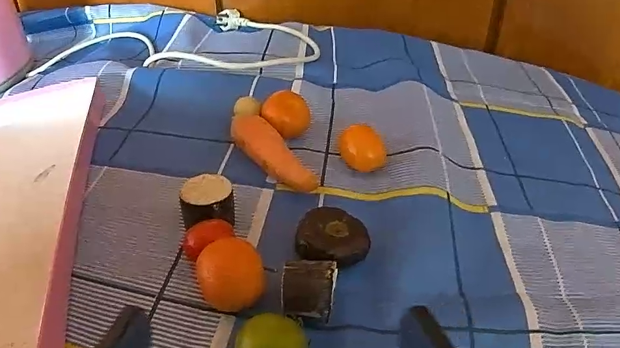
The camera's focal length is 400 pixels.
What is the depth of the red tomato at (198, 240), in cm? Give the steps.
Actual size ≈ 3.1 cm
Opposite edges: (183, 251), (226, 221)
Size in the image = √((226 − 183)² + (251 − 221)²) = 52 px
Distance = focal length × actual size / size in the image = 400 × 3.1 / 52 = 23.8 cm
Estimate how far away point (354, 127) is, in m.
0.292
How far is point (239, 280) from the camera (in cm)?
19.4
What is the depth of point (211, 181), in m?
0.253
